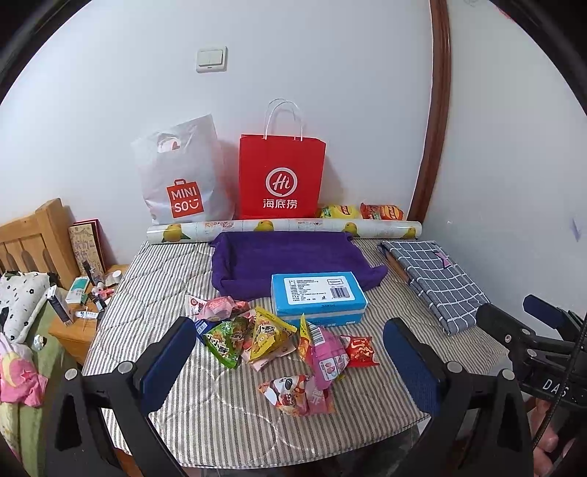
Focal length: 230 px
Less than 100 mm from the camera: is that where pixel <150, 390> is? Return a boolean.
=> true
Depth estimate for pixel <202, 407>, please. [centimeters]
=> 23.6 cm or so.
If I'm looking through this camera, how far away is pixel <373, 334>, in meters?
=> Looks like 0.368 m.
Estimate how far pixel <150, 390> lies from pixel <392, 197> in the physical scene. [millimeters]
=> About 919 mm.
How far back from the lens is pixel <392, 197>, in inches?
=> It's 31.8 in away.
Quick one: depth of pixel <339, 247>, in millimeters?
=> 587 mm or so.
